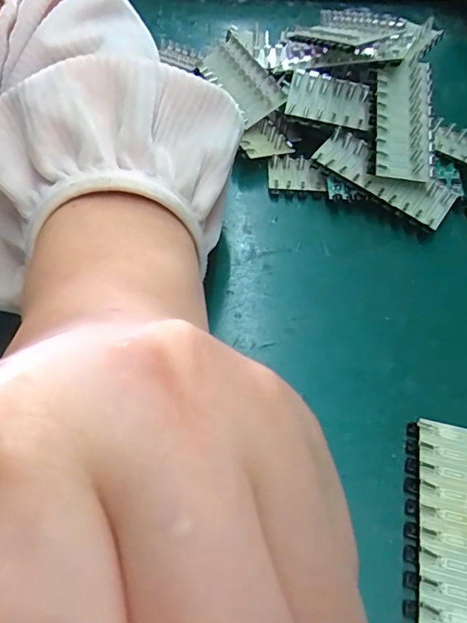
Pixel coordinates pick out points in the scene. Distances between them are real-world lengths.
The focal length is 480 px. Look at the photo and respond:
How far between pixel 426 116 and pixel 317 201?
76mm

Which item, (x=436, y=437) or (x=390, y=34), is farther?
(x=390, y=34)

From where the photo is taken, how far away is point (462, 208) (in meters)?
0.28

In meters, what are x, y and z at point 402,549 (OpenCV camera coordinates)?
(0.059, 0.084, 0.167)

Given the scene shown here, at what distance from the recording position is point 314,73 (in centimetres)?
29.0

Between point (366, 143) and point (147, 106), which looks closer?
point (147, 106)

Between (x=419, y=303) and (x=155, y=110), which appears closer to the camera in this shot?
(x=155, y=110)

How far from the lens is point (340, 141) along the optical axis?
282mm

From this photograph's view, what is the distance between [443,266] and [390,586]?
159 millimetres

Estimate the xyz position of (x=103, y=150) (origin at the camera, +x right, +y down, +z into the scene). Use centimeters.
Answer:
(-4.5, -5.5, 16.4)

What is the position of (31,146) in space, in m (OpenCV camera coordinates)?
(-0.070, -0.057, 0.165)

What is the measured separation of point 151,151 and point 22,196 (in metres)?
0.05

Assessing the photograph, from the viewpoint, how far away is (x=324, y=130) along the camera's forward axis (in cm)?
29.8

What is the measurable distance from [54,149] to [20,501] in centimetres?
13.8

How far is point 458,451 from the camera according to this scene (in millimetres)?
186

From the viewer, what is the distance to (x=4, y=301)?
0.18 m

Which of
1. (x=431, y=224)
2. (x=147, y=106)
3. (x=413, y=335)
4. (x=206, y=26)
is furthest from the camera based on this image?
(x=206, y=26)

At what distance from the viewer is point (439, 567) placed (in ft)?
0.52

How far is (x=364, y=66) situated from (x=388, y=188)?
79 millimetres

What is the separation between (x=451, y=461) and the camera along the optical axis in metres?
0.18

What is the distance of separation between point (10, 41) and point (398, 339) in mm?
219

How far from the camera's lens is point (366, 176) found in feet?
0.87

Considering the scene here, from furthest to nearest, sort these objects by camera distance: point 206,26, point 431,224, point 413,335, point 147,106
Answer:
point 206,26, point 431,224, point 413,335, point 147,106
